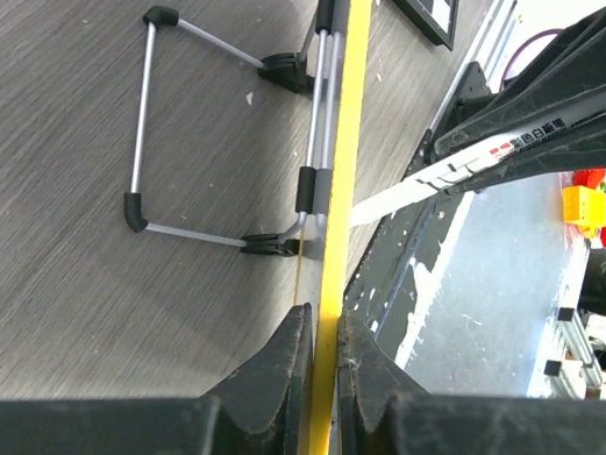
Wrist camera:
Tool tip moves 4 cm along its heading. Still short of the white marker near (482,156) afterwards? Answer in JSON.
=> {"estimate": true}
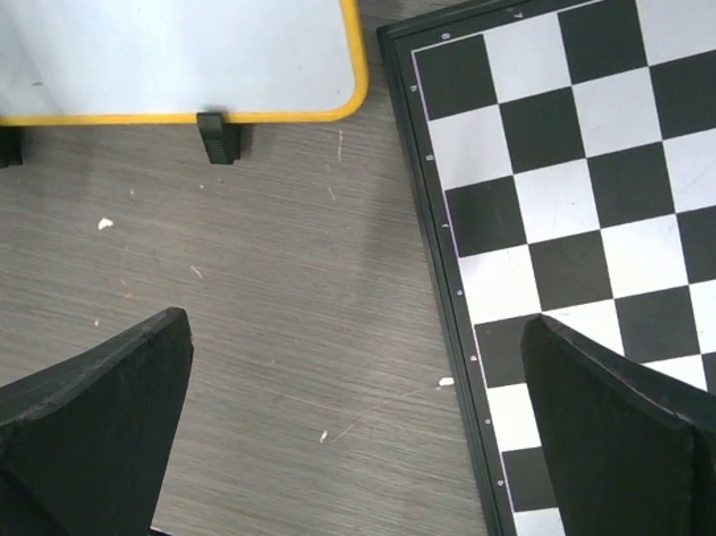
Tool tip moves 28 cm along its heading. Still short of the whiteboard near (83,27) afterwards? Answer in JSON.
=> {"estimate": false}
